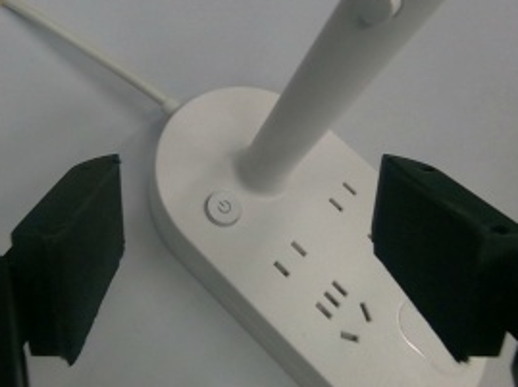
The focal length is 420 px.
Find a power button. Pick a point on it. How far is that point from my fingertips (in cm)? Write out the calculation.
Where the fingertips would meet: pixel (247, 183), depth ~ 11.4 cm
Power button: pixel (224, 208), depth ~ 18.5 cm
Forward = object depth - fingertip depth = 18.5 - 11.4 = 7.1 cm
Right of the fingertips ~ -0.4 cm
Down from the fingertips ~ 1.6 cm
Distance = sqrt(forward**2 + right**2 + down**2) = sqrt(7.1**2 + (-0.4)**2 + 1.6**2) = 7.3 cm
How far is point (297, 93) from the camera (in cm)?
14.0
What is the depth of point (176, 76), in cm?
25.4
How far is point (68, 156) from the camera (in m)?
0.215
